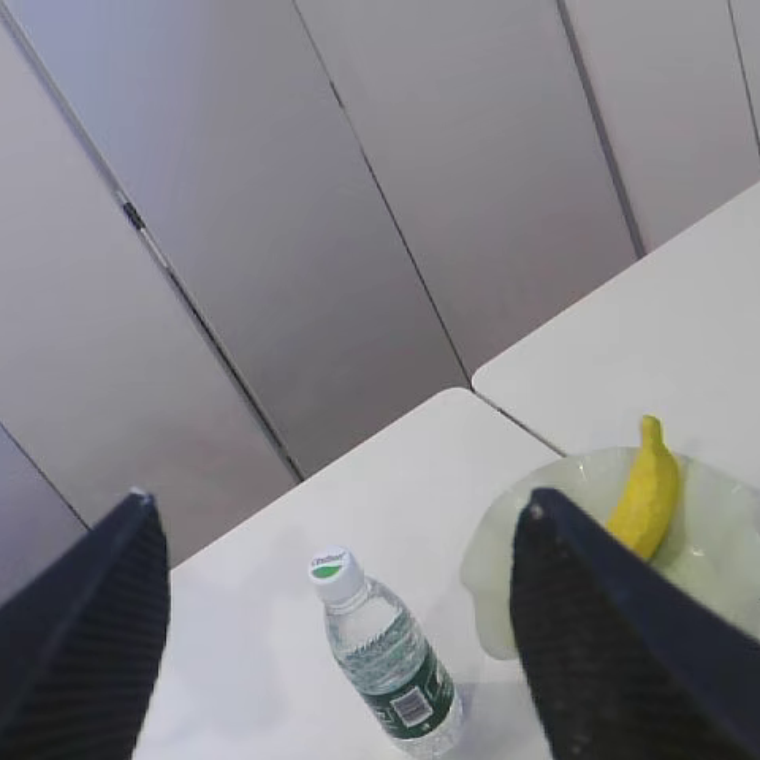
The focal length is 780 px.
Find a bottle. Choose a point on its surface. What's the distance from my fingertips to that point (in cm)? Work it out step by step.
Where the fingertips would meet: at (333, 511), depth ≈ 12.1 cm
Bottle: at (388, 653), depth ≈ 52.1 cm
Forward = object depth − fingertip depth = 52.1 − 12.1 = 40.0 cm
Right of the fingertips ≈ 3.3 cm
Down from the fingertips ≈ 17.8 cm
Straight-line distance = √(forward² + right² + down²) = √(40.0² + 3.3² + 17.8²) = 43.9 cm
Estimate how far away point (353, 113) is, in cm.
133.7
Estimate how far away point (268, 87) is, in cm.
125.5
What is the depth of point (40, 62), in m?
1.11
